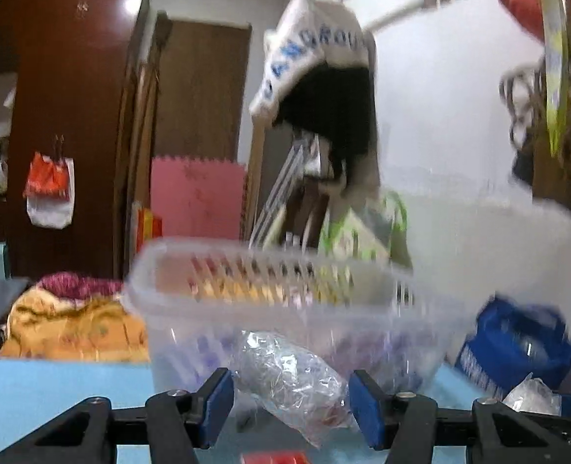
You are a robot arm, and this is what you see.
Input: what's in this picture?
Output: Black gripper jaws around a crumpled clear plastic item over a light blue surface, with a white open bin behind it and bags and tall brown panels in the background.
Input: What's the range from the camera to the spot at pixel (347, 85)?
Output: 135.4 centimeters
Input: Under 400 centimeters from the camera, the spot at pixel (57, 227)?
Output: yes
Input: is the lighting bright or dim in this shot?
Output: Bright, nearly washed out at upper right
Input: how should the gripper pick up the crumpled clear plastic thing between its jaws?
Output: Close gently around its middle, since it looks light and easily crushed.
